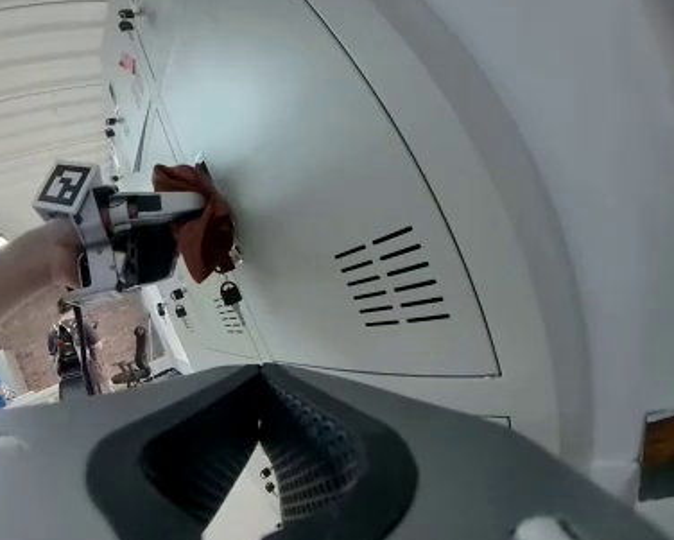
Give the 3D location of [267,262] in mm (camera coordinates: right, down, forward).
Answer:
(-66, -6, 257)

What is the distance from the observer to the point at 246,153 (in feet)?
0.707

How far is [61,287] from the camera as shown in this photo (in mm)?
191

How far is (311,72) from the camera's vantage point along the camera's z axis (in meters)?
0.146

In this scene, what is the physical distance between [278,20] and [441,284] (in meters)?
0.200

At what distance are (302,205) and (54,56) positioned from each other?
84.40 inches

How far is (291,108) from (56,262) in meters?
0.274

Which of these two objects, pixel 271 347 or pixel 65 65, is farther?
pixel 65 65

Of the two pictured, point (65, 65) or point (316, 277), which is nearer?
point (316, 277)

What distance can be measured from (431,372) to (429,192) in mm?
114

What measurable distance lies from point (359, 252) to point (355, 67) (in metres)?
0.112

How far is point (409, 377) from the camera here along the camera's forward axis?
19.5 centimetres

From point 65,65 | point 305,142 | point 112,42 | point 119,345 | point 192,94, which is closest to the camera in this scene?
point 305,142

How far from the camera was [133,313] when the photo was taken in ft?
12.662

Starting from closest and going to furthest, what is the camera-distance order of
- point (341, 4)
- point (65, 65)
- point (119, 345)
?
point (341, 4), point (65, 65), point (119, 345)

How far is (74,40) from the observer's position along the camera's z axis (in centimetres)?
77.4

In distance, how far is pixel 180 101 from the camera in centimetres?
25.5

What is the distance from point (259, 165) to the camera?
21.1cm

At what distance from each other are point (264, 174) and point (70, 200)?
0.205 m

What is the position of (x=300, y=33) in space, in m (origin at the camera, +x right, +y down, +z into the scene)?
(-0.015, -0.151, 0.136)

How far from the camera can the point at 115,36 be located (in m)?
0.331

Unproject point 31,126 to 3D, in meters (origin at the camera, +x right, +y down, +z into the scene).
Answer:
(-2.264, -1.064, 1.033)

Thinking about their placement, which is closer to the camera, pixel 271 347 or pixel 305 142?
pixel 305 142
